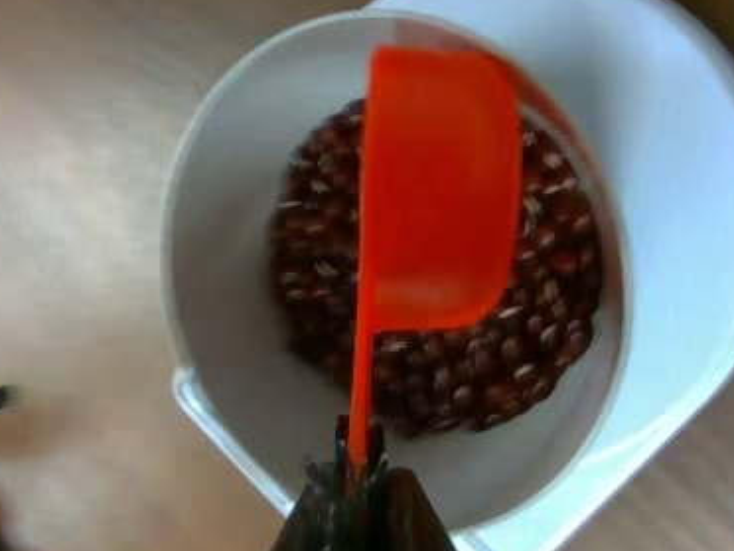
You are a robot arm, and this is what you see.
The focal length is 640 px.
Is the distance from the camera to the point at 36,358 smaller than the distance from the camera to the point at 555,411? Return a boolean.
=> False
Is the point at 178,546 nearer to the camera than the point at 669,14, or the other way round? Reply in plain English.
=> Closer: the point at 669,14
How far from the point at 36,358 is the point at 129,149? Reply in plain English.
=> It's about 5.6 inches.
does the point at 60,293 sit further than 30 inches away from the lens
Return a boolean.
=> False
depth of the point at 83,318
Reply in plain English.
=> 13.0 inches, roughly.
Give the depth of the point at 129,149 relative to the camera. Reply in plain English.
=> Looks like 11.6 inches.
